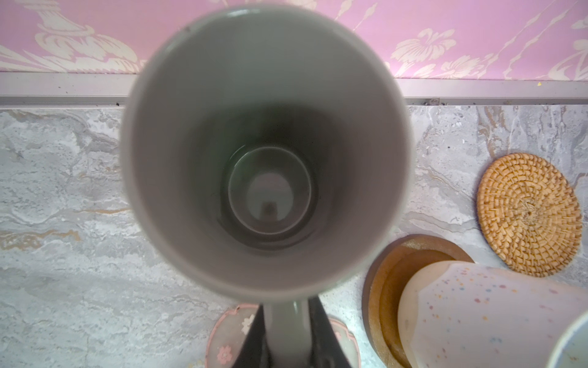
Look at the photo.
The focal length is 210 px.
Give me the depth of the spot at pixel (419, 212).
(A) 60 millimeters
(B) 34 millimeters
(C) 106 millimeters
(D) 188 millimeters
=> D
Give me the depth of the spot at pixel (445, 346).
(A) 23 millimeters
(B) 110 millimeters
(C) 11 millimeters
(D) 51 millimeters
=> B
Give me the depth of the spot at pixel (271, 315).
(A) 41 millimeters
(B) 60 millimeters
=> B
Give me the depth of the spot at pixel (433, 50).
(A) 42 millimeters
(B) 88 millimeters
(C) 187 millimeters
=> C
